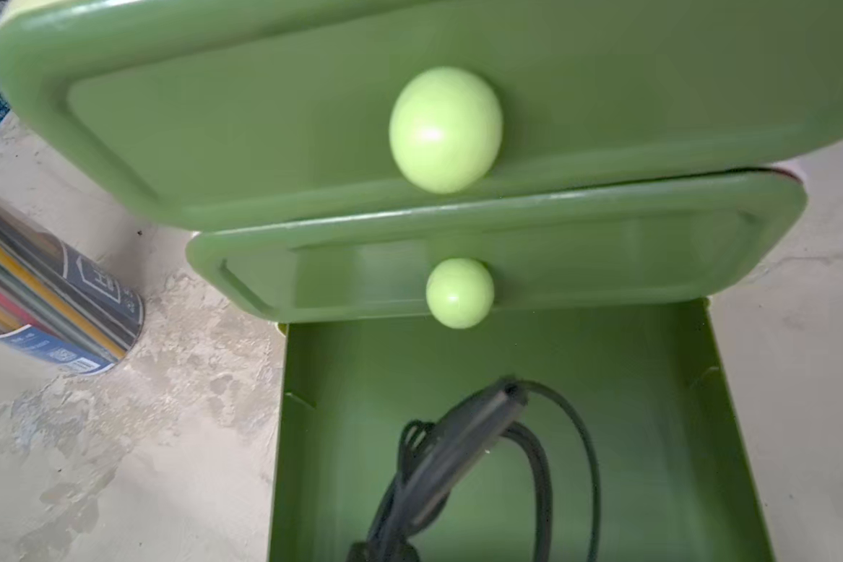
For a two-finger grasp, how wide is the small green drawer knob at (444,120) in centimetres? 2.4 cm
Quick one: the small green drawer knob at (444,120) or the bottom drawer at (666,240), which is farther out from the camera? The bottom drawer
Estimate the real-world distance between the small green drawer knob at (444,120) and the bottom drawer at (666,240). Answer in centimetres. 10.0 cm
